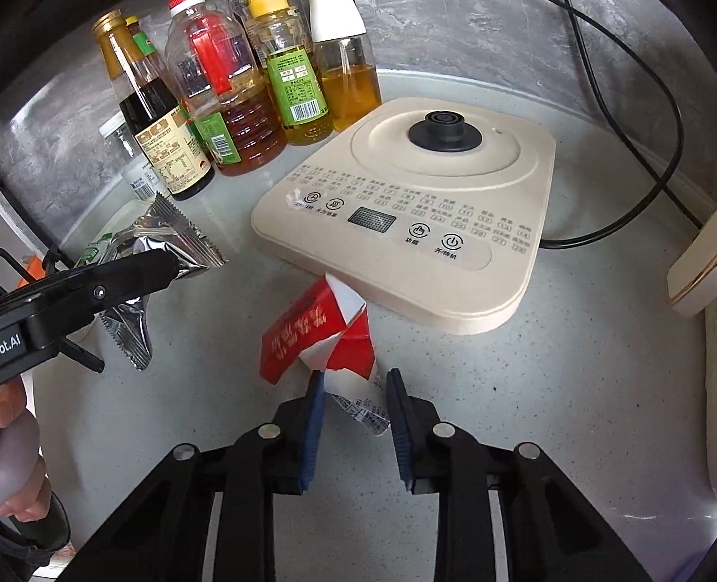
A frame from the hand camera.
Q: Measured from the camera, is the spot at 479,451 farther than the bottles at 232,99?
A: no
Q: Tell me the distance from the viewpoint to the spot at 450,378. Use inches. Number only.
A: 4.8
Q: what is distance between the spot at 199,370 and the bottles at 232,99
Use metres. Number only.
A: 0.225
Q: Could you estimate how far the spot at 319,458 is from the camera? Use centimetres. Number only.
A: 11.2
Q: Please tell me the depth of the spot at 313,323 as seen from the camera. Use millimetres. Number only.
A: 117
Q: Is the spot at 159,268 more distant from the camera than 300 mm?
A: no
